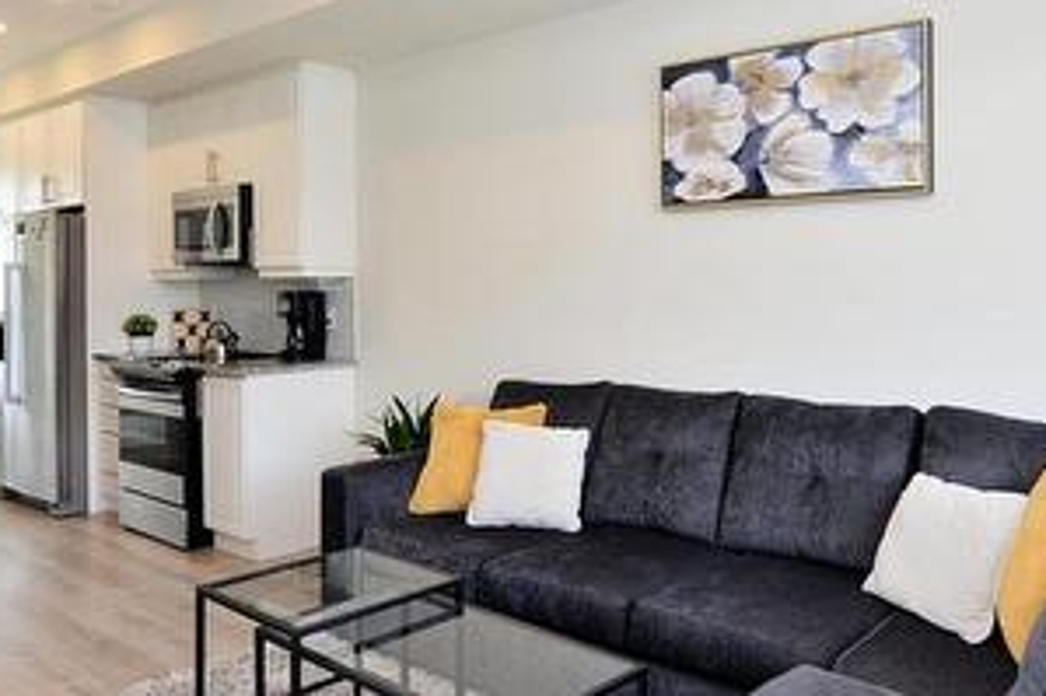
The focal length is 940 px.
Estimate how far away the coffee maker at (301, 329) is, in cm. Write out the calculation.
Edge pixels: (302, 288), (308, 362)
Real size ≈ 38.4 cm
Size in pixels = √((308 − 302)² + (362 − 288)²) = 74 px
Distance = focal length × real size / size in pixels = 940 × 38.4 / 74 = 487.8 cm
